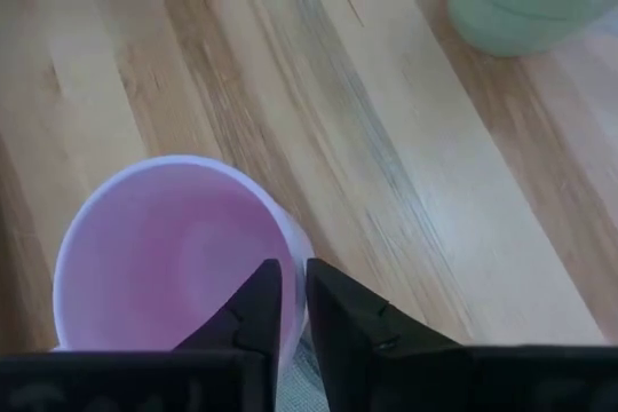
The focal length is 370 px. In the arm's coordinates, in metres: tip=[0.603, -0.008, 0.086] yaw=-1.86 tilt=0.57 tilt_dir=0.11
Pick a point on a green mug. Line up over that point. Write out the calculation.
Green mug: at (510, 28)
Where the gripper would land: (319, 269)
Error right in the image ≈ 0.087 m
Error up in the image ≈ 0.101 m
Image right, in the arm's axes = (cos(yaw), sin(yaw)) = (cos(-1.86), sin(-1.86)) = (-0.285, -0.958)
Image up, in the arm's axes = (-sin(yaw), cos(yaw)) = (0.958, -0.285)
Move = error right * image right + error up * image up = 0.087 * (-0.285, -0.958) + 0.101 * (0.958, -0.285) = (0.072, -0.112) m
Goal = tip + move = (0.603, -0.008) + (0.072, -0.112) = (0.675, -0.120) m
Length of the move = sqrt(0.072^2 + (-0.112)^2) = 0.133 m
Lined up before moving (within 0.02 m)? 0.133 >= 0.02, so no
